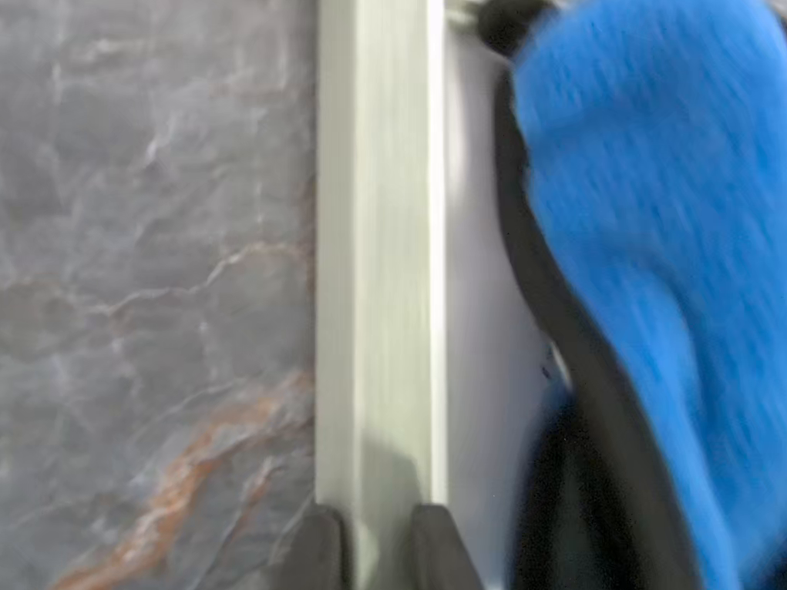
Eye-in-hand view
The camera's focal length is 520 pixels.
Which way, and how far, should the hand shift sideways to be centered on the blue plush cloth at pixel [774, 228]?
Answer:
right: 2.8 inches
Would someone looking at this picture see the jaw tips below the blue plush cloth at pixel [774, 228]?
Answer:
yes
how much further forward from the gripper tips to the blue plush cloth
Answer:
0.7 inches
